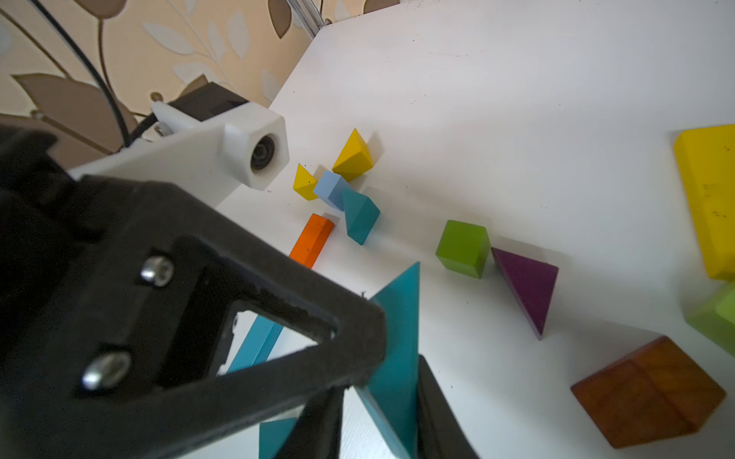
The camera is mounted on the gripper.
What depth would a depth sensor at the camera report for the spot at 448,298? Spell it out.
twenty-one centimetres

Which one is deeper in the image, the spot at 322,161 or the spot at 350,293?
the spot at 322,161

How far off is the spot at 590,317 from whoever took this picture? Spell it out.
sixteen centimetres

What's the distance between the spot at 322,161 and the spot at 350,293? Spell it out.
thirty-one centimetres

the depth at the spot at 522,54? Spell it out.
twenty-eight centimetres

